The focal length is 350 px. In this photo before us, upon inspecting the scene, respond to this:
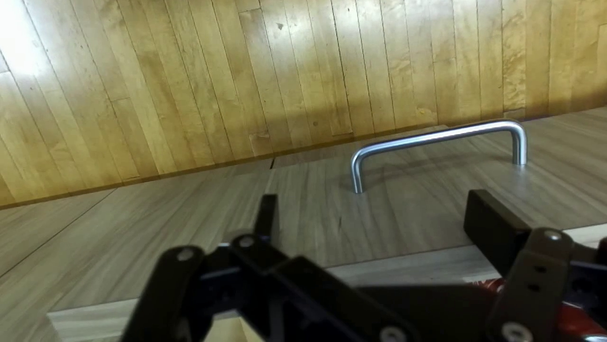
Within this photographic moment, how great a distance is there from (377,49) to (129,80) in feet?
2.092

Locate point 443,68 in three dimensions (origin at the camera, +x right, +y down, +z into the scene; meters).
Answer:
(0.348, -0.260, 0.883)

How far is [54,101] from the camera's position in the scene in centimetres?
92.4

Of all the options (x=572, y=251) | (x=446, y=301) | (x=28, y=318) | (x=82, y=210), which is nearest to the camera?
(x=446, y=301)

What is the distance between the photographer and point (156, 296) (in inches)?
3.59

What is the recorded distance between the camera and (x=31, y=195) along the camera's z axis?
1.008 meters

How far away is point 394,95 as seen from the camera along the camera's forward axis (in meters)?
0.908

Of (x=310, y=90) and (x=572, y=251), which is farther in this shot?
(x=310, y=90)

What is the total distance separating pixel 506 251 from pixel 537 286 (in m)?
0.045

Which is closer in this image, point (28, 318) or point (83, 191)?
point (28, 318)

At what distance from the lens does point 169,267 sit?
0.103 meters

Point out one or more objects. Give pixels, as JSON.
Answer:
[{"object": "silver bar handle", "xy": [436, 137]}]

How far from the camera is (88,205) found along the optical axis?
2.661 ft

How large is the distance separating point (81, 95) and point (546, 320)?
1083mm

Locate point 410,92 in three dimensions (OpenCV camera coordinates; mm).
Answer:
(273, -203, 906)

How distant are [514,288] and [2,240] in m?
0.945

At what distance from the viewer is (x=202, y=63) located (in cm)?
88.3

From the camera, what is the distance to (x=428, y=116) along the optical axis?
0.929 metres
